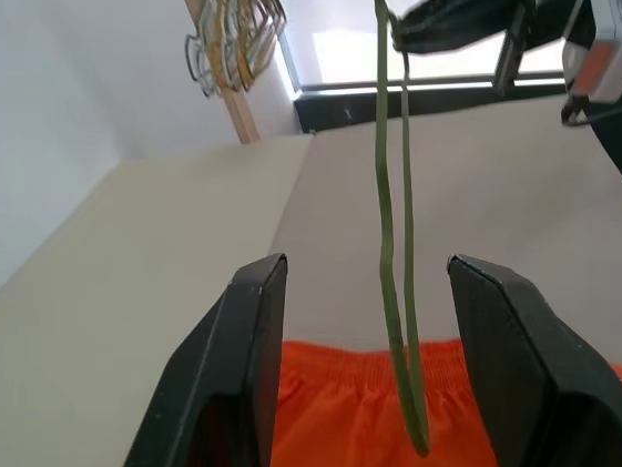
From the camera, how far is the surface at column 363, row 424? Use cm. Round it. Estimated at 30 centimetres.
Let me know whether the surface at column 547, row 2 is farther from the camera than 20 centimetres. yes
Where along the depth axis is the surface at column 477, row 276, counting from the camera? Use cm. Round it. 9 centimetres from the camera.
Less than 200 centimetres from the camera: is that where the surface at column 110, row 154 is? yes
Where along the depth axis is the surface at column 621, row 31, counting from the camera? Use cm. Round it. Looks like 22 centimetres.
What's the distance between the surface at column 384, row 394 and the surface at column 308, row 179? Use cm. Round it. About 40 centimetres, straight-line.
